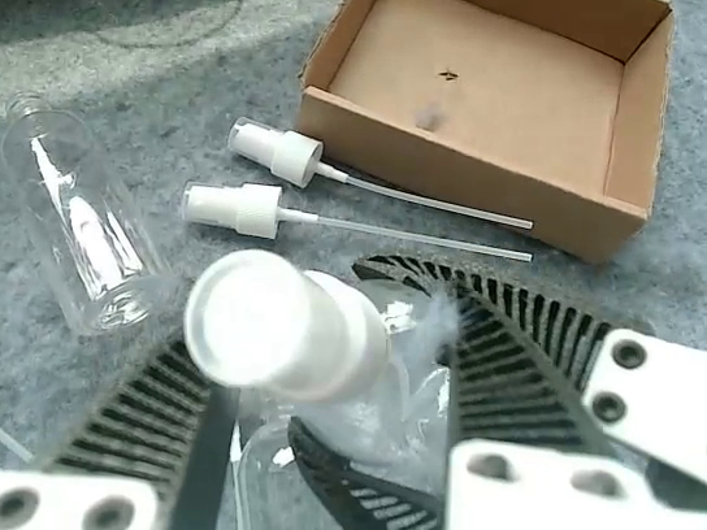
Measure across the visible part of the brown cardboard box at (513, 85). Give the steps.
Physical size ≈ 15.6 cm
Edge pixels: (334, 17), (661, 141)
Size in pixels = √((661 − 334)² + (141 − 17)²) = 350 px
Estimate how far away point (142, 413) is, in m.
0.095
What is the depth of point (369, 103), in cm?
30.1
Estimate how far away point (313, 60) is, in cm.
26.1
